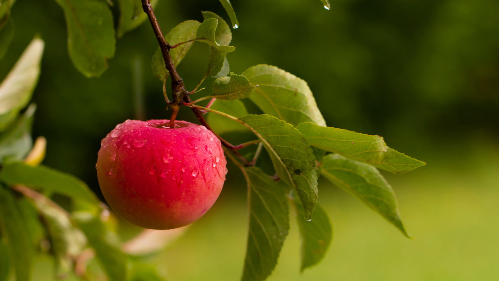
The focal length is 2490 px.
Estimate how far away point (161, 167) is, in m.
1.146
